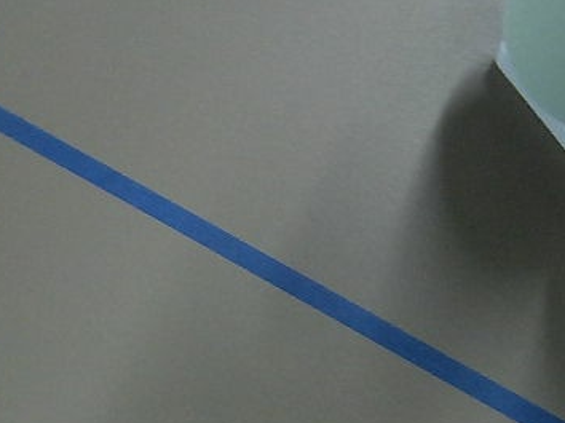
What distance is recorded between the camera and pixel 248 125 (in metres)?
0.328

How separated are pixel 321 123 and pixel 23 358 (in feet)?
0.533

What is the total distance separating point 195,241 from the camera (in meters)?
0.321

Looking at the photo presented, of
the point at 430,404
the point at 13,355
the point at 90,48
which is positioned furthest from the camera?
the point at 90,48

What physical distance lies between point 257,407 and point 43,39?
19.0 cm

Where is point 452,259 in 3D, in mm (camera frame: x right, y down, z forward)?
(72, 20, 309)

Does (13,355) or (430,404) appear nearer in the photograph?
(430,404)

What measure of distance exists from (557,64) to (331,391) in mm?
155

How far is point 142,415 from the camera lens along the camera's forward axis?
0.308 m

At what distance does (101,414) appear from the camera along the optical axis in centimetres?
31.0

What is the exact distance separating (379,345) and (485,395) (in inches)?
1.92

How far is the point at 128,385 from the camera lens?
12.25 inches

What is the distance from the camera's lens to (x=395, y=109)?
0.324 m

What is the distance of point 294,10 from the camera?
0.337 meters

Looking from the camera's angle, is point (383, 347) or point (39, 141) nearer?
point (383, 347)

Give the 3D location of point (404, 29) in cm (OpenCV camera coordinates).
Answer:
(5.4, -8.1, 33.0)

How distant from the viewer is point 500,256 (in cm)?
30.7

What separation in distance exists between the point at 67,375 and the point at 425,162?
0.178m

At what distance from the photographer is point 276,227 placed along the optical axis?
0.318 metres

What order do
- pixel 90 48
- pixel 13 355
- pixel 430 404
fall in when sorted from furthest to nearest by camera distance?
1. pixel 90 48
2. pixel 13 355
3. pixel 430 404

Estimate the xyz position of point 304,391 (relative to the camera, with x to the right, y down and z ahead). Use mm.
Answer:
(9, 75, 304)

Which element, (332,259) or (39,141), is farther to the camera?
(39,141)

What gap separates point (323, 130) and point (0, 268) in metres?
0.152
